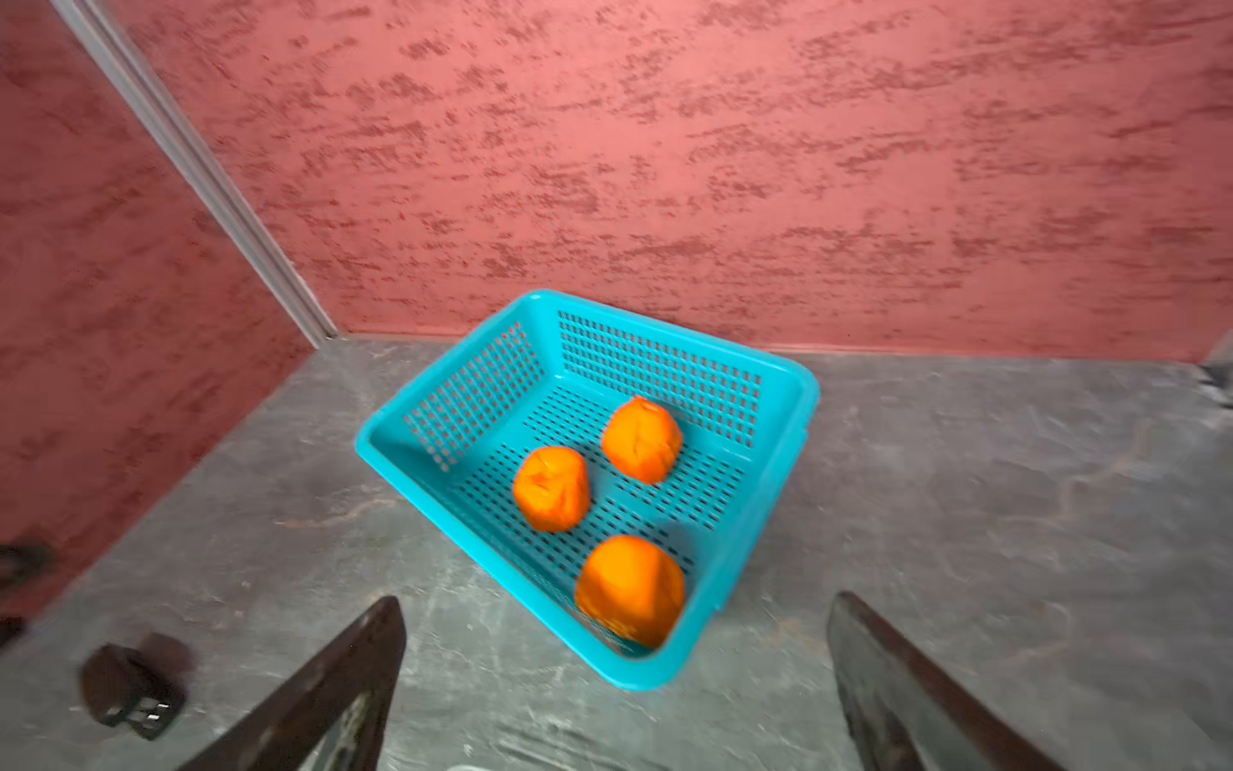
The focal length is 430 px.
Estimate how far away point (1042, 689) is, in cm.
27.7
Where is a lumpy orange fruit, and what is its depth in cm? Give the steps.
Position in the image: (644, 440)
Endpoints: (609, 422), (676, 458)
Size in pixels = sqrt((676 - 609)**2 + (458 - 422)**2) = 76 px
True size ~ 7.1 cm
Distance = focal length * true size / size in pixels = 430 * 7.1 / 76 = 40.2 cm
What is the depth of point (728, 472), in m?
0.427
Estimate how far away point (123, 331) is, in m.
0.557
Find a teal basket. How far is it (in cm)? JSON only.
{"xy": [528, 387], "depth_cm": 54.8}
